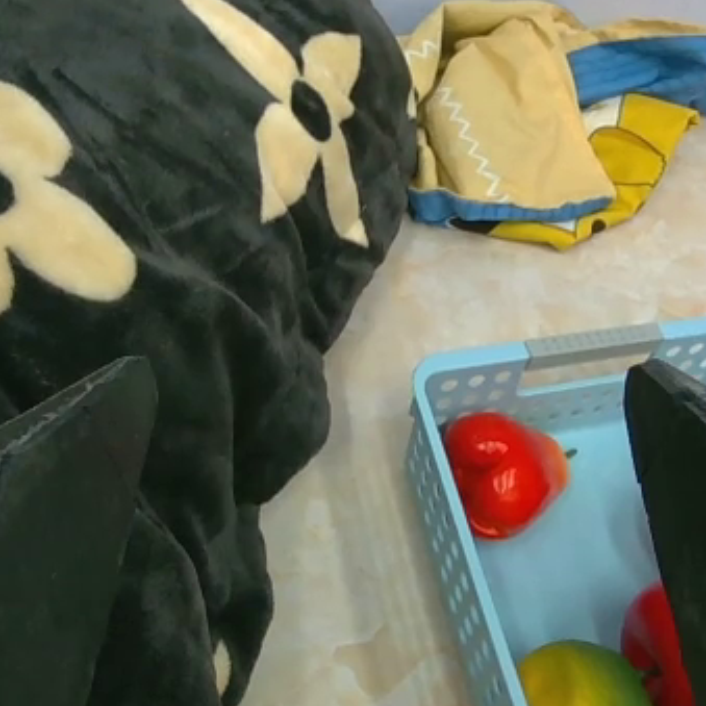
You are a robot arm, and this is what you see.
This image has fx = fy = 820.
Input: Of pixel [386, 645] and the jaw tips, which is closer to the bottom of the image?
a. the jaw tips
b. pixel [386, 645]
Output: b.
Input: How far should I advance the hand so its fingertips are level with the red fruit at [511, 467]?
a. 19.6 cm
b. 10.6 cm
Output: b.
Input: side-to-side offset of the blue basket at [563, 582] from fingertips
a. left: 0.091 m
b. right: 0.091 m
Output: b.
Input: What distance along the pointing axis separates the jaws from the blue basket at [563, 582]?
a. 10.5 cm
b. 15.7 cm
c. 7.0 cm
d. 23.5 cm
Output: c.
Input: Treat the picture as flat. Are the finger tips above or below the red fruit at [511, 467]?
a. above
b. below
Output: a.
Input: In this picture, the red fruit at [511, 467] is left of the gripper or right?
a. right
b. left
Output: a.
